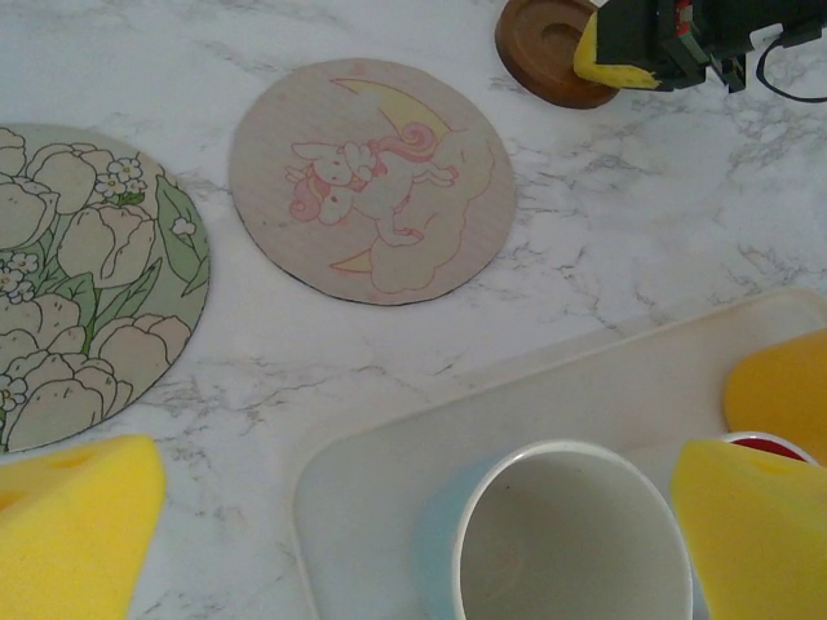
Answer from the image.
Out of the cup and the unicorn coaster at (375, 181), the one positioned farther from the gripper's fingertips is the unicorn coaster.
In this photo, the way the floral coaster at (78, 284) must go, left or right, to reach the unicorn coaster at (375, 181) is right.
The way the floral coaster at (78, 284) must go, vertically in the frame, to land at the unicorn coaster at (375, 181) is up.
